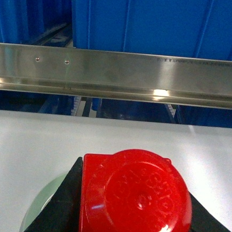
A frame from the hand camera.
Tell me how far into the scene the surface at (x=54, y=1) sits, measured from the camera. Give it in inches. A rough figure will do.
The camera is 20 in from the surface at (x=54, y=1).
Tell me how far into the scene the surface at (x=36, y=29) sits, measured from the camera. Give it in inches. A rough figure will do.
The camera is 17 in from the surface at (x=36, y=29).
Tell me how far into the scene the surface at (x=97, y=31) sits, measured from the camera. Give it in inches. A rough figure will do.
The camera is 15 in from the surface at (x=97, y=31).
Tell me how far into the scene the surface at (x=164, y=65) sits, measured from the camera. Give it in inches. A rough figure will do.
The camera is 16 in from the surface at (x=164, y=65).
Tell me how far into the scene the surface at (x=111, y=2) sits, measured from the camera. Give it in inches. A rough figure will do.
The camera is 14 in from the surface at (x=111, y=2).
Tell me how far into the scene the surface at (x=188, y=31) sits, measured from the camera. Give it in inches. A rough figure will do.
The camera is 15 in from the surface at (x=188, y=31).
